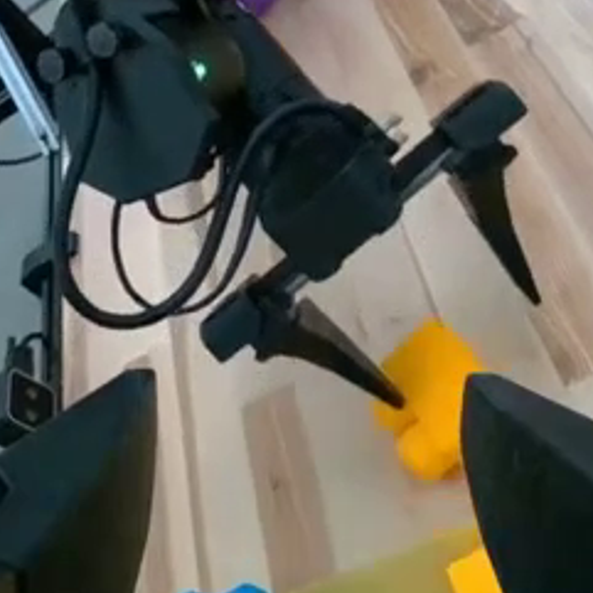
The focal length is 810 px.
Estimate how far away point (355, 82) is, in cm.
60.2
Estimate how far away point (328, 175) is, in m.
0.32
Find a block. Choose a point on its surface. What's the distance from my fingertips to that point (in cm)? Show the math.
Where the fingertips would meet: pixel (316, 405), depth ≈ 10.9 cm
Block: pixel (429, 365), depth ≈ 40.9 cm
Ahead = object depth − fingertip depth = 40.9 − 10.9 = 30.0 cm
Right of the fingertips ≈ 8.7 cm
Down from the fingertips ≈ 3.1 cm
Distance = √(ahead² + right² + down²) = √(30.0² + 8.7² + 3.1²) = 31.4 cm
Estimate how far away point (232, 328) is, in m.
0.38
